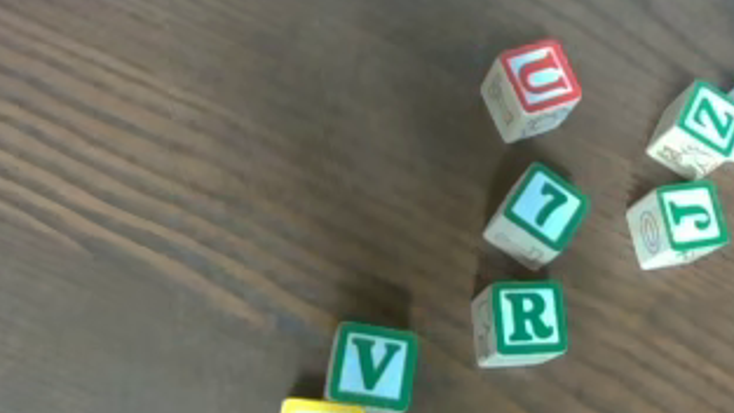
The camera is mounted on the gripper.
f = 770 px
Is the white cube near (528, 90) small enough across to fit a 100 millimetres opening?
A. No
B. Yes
B.
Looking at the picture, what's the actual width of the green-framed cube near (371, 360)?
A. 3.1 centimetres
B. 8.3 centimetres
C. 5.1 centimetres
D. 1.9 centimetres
A.
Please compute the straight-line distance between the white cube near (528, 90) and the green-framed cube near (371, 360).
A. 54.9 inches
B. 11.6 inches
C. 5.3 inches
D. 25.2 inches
C.
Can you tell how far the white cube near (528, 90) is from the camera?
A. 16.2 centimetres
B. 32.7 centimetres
B.
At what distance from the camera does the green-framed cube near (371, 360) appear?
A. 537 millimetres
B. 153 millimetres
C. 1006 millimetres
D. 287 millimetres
D.
